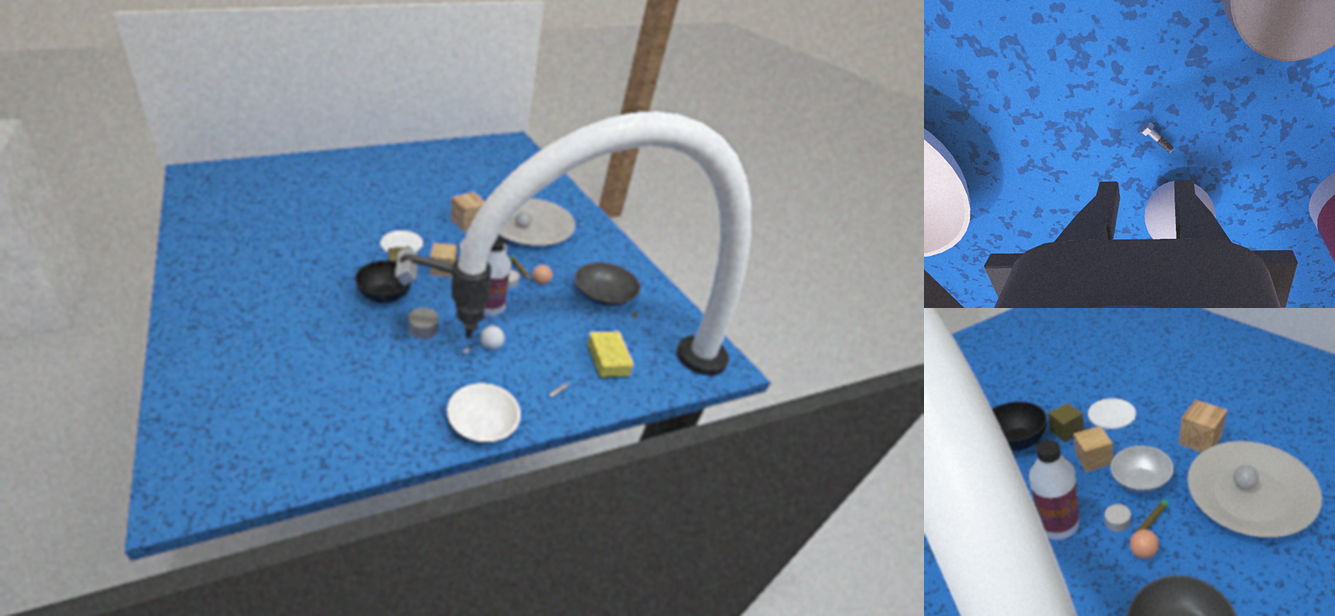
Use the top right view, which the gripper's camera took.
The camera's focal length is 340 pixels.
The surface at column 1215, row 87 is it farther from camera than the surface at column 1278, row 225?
no
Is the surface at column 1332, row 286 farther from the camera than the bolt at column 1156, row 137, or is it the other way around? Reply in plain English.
The more distant is the surface at column 1332, row 286.
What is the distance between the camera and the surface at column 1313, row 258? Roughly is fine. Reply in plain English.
25cm or so.
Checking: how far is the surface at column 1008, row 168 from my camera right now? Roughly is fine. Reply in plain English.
The surface at column 1008, row 168 sits about 22cm away.
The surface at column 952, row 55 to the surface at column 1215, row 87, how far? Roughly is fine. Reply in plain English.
14cm or so.
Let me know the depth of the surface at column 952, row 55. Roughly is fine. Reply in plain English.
18cm from the camera.
